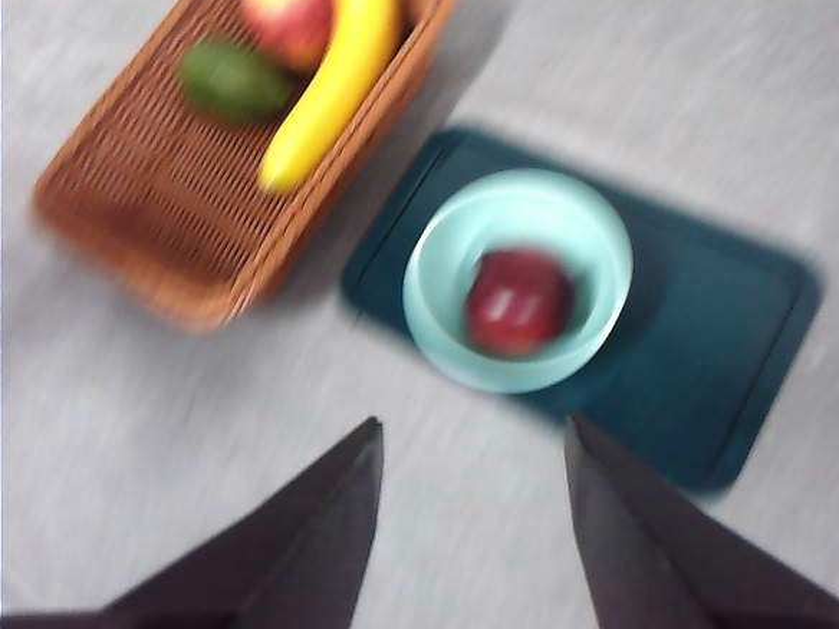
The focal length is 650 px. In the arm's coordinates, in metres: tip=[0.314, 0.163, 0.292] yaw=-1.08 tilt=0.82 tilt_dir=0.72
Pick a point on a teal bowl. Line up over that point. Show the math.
Teal bowl: at (538, 208)
Where the gripper would land: (581, 529)
Error right in the image ~ -0.011 m
Error up in the image ~ 0.172 m
Image right, in the arm's axes = (cos(yaw), sin(yaw)) = (cos(-1.08), sin(-1.08)) = (0.471, -0.882)
Image up, in the arm's axes = (-sin(yaw), cos(yaw)) = (0.882, 0.471)
Move = error right * image right + error up * image up = -0.011 * (0.471, -0.882) + 0.172 * (0.882, 0.471) = (0.147, 0.091) m
New position = tip + move = (0.314, 0.163) + (0.147, 0.091) = (0.461, 0.254) m
Distance to move = sqrt(0.147**2 + 0.091**2) = 0.173 m
Lined up before the move (within 0.02 m)? 0.173 >= 0.02, so no
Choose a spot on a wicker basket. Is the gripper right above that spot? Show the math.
Wicker basket: at (148, 190)
Where the gripper would land: (581, 529)
Error right in the image ~ -0.295 m
Error up in the image ~ 0.229 m
Image right, in the arm's axes = (cos(yaw), sin(yaw)) = (cos(-1.08), sin(-1.08)) = (0.471, -0.882)
Image up, in the arm's axes = (-sin(yaw), cos(yaw)) = (0.882, 0.471)
Move = error right * image right + error up * image up = -0.295 * (0.471, -0.882) + 0.229 * (0.882, 0.471) = (0.063, 0.368) m
New position = tip + move = (0.314, 0.163) + (0.063, 0.368) = (0.377, 0.531) m
Distance to move = sqrt(0.063**2 + 0.368**2) = 0.373 m
Lined up (within 0.02 m)? 0.373 >= 0.02, so no
